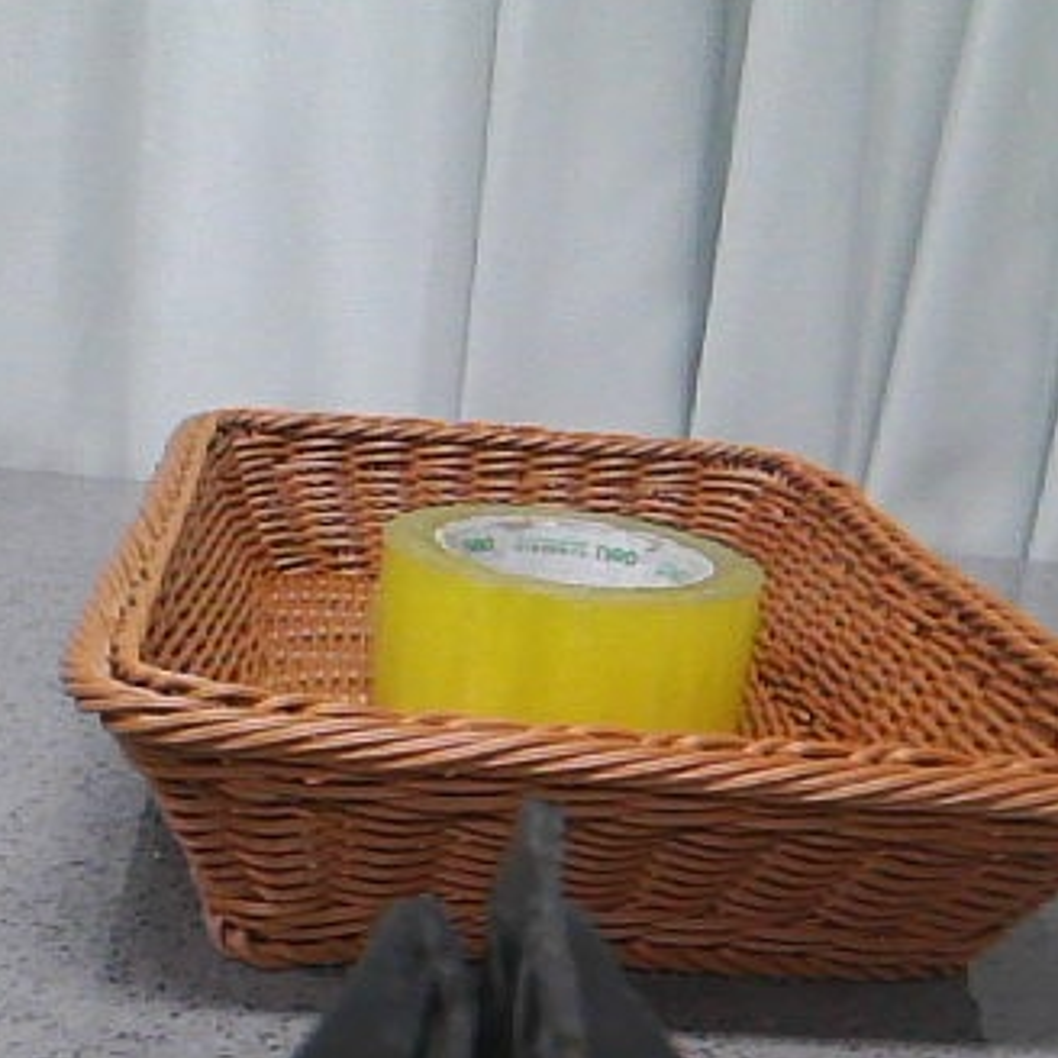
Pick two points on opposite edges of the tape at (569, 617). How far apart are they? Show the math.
Actual size ≈ 10.6 cm
Edge pixels: (376, 603), (755, 632)
Apparent size = sqrt((755 - 376)^2 + (632 - 603)^2) = 380 px
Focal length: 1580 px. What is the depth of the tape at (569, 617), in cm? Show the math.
Distance = focal length * actual size / apparent size = 1580 * 10.6 / 380 = 44.1 cm
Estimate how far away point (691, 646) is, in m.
0.42
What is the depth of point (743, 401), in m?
0.78
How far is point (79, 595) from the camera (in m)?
0.57
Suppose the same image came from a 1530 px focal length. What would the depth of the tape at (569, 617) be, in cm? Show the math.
Distance = focal length * actual size / apparent size = 1530 * 10.6 / 380 = 42.7 cm
